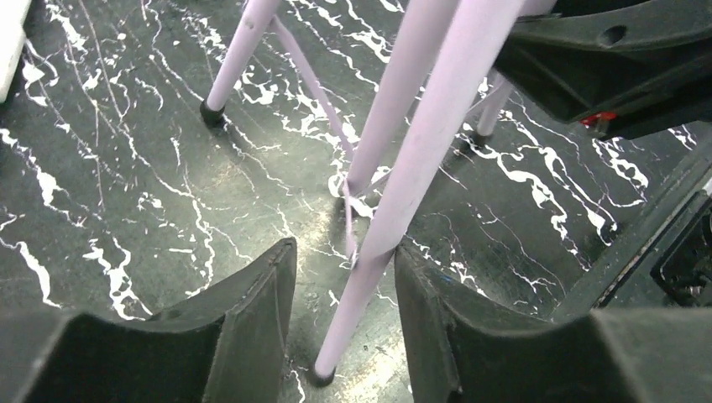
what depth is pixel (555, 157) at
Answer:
37.0cm
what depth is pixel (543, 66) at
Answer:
18.0cm
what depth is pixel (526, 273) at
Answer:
32.4cm
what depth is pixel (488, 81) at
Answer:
38.7cm
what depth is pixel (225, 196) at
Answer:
30.4cm
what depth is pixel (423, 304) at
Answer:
9.2cm
